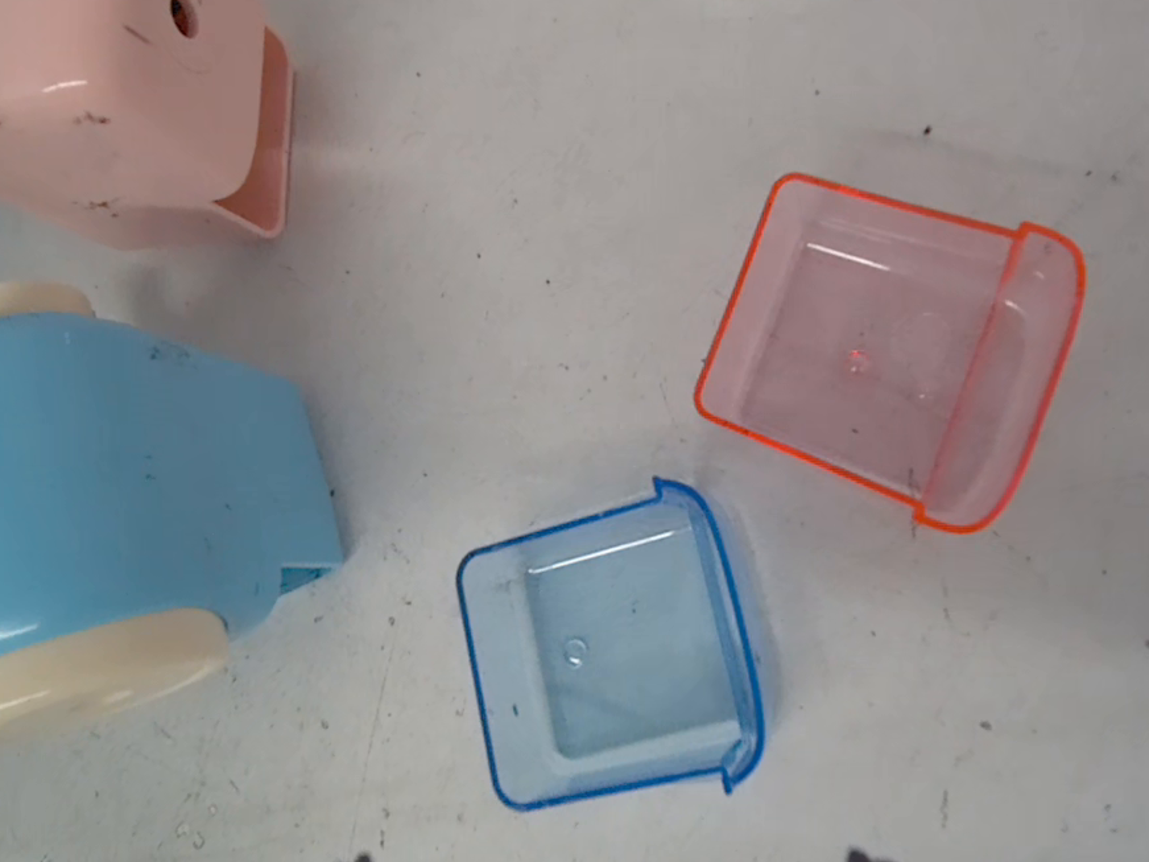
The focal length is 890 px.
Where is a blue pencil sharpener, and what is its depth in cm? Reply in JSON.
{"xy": [86, 489], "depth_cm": 15.8}
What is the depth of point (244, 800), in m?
0.222
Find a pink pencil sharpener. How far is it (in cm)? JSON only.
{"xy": [66, 33], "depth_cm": 17.1}
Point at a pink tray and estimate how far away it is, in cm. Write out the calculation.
Location: (891, 350)
Opposite edges: (737, 281), (1050, 401)
Size in pixels = sqrt((1050 - 737)^2 + (401 - 281)^2) = 335 px
Physical size ≈ 7.3 cm
Depth = focal length * physical size / size in pixels = 890 * 7.3 / 335 = 19.4 cm
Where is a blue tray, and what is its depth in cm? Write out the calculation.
Location: (614, 640)
Opposite edges: (474, 677), (754, 624)
Size in pixels = sqrt((754 - 474)^2 + (677 - 624)^2) = 285 px
Physical size ≈ 6.7 cm
Depth = focal length * physical size / size in pixels = 890 * 6.7 / 285 = 20.9 cm
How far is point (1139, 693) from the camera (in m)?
0.179
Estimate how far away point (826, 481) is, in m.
0.200
